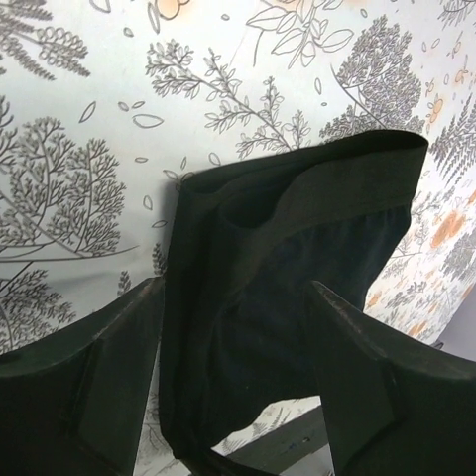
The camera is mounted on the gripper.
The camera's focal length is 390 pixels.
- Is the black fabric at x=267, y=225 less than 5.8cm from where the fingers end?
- Yes
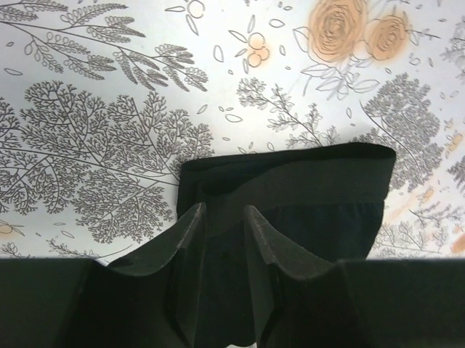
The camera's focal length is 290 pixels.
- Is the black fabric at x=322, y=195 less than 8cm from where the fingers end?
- No
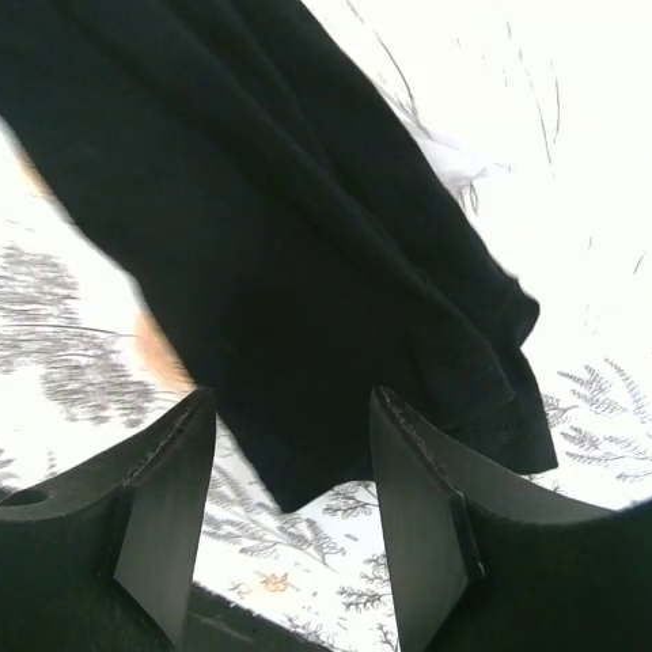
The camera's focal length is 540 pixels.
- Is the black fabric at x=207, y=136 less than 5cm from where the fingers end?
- No
